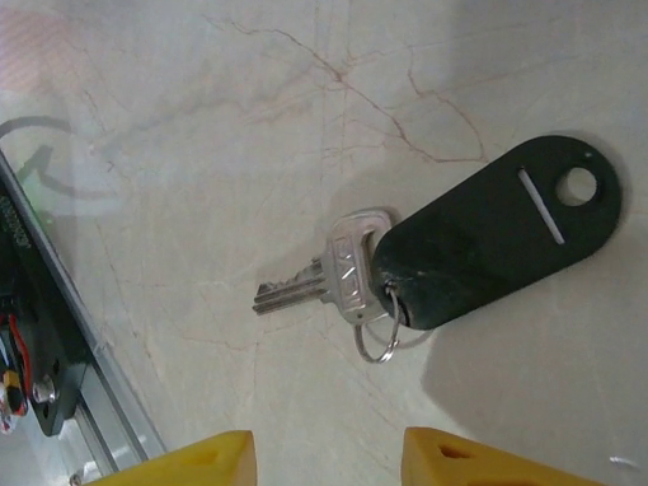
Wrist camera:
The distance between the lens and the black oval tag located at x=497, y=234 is 89 mm.
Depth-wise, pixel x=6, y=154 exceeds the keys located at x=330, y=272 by 167 mm.
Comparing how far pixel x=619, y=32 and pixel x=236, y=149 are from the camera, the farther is pixel x=236, y=149.
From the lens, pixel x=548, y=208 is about 84 mm away.
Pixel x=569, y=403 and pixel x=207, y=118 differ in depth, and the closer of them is pixel x=569, y=403.
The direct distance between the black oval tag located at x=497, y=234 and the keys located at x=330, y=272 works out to 44 mm.
